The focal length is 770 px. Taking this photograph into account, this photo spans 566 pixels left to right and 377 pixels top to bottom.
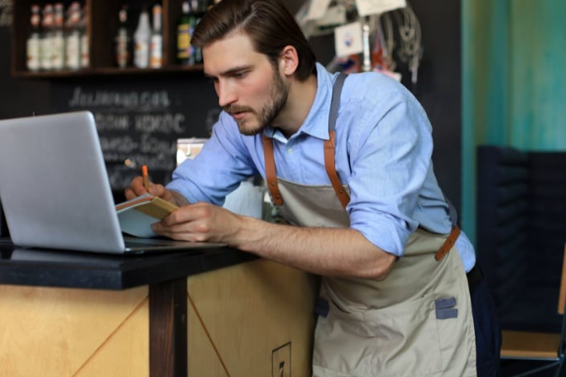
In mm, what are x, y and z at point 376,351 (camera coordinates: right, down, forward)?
(208, 360, 1702)

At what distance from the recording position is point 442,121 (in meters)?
3.41

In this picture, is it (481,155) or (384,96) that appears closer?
(384,96)

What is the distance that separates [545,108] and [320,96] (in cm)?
402

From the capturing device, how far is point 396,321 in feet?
5.55

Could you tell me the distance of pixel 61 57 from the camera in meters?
4.21

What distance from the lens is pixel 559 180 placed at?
4924 millimetres

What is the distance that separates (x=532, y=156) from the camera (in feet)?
16.5

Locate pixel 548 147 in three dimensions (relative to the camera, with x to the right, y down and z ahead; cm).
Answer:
(184, -29, 533)

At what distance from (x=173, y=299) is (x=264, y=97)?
585mm

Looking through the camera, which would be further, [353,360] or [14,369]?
[353,360]

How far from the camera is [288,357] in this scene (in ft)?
5.69

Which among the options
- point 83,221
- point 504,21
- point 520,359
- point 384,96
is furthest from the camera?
point 504,21

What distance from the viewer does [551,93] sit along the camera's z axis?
5.30m

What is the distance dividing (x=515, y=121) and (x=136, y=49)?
2.75 meters

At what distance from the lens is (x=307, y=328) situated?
185cm

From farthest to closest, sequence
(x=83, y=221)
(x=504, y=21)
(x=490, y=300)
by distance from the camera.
(x=504, y=21) → (x=490, y=300) → (x=83, y=221)

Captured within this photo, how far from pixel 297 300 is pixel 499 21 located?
3.57 m

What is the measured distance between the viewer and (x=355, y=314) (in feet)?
5.71

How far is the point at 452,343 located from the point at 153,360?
730mm

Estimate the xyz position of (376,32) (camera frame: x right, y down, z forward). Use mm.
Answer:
(400, -666, 3273)

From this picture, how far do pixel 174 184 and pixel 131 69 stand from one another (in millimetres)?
2296
